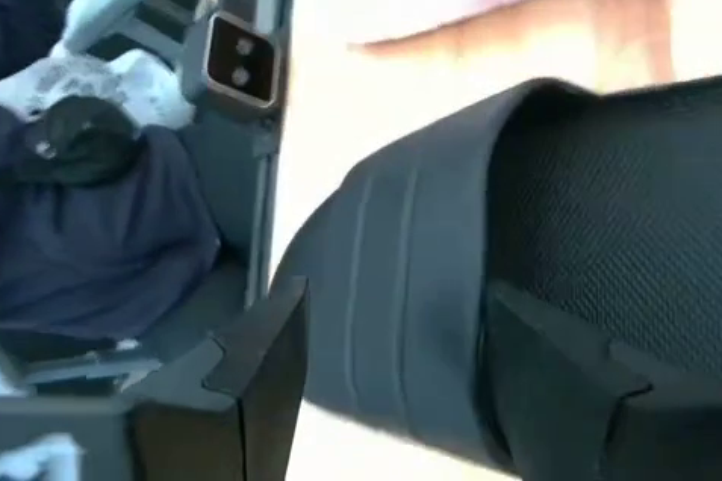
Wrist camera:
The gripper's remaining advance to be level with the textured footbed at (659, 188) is 14 millimetres.
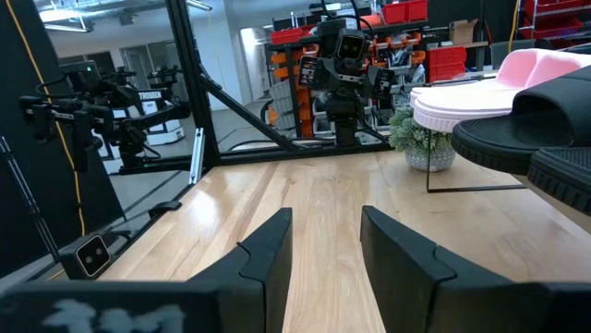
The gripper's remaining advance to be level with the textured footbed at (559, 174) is 43 millimetres.
